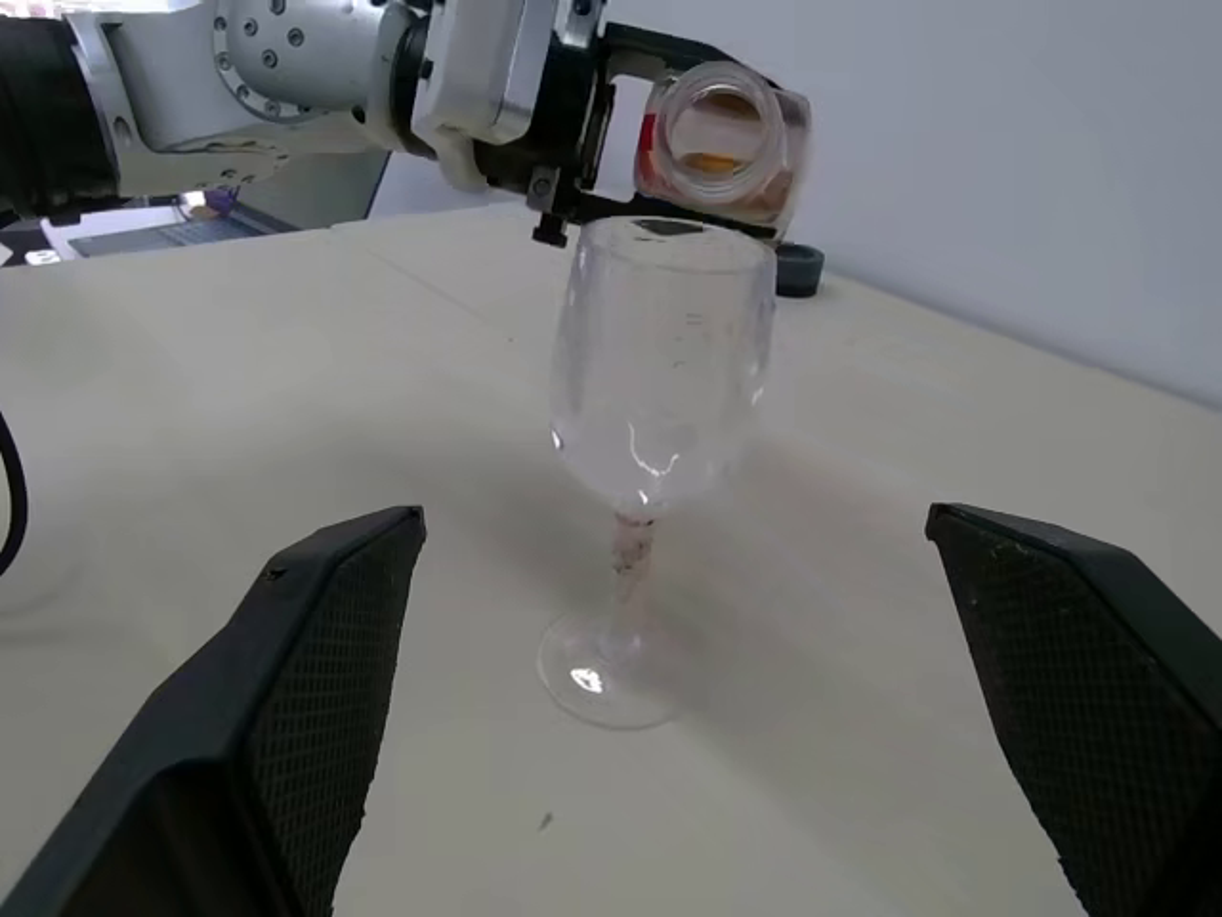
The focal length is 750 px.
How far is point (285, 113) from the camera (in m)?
0.261
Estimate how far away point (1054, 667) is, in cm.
7.6
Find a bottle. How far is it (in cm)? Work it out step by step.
Location: (722, 148)
Opposite edges: (646, 118), (804, 160)
Apparent size = sqrt((804 - 646)^2 + (160 - 118)^2) = 163 px
Actual size: about 5.3 cm
Distance = focal length * actual size / apparent size = 750 * 5.3 / 163 = 24.4 cm
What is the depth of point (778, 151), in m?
0.238
